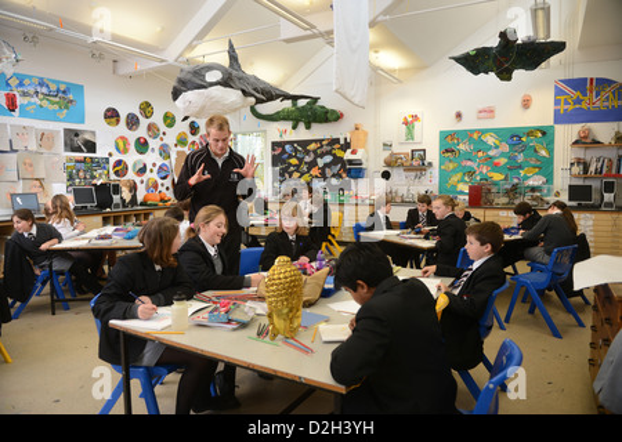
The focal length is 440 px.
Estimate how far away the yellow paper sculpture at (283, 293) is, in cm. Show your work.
Endpoints: (283, 255), (283, 337)
Real size ~ 32.5 cm
Size in pixels = 337 - 255 = 82 px
Depth = focal length * real size / size in pixels = 440 * 32.5 / 82 = 174.4 cm
